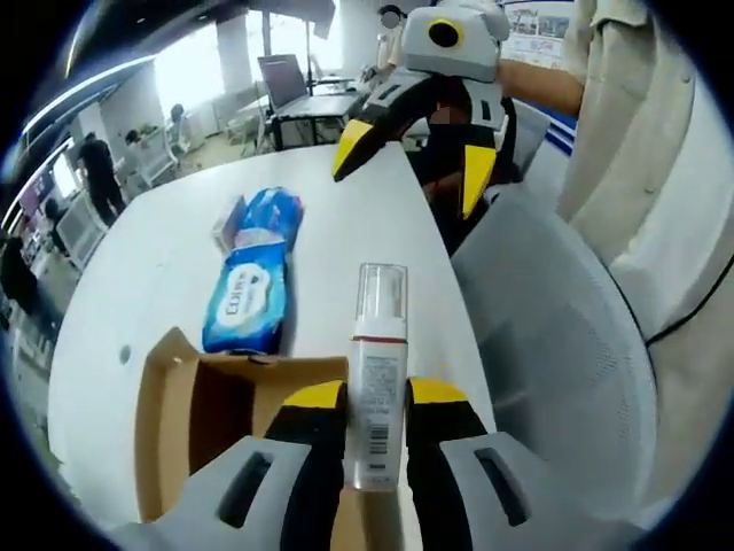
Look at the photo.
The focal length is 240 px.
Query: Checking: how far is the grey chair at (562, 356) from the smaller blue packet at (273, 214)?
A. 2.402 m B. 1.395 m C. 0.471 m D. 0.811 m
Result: C. 0.471 m
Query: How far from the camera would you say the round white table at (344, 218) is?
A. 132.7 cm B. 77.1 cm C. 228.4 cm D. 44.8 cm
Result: D. 44.8 cm
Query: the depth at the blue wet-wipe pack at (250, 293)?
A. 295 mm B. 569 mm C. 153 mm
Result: A. 295 mm
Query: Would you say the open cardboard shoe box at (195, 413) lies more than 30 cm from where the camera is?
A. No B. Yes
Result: A. No
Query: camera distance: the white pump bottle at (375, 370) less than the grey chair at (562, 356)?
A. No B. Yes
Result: B. Yes
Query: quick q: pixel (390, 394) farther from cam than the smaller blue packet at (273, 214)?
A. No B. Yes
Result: A. No
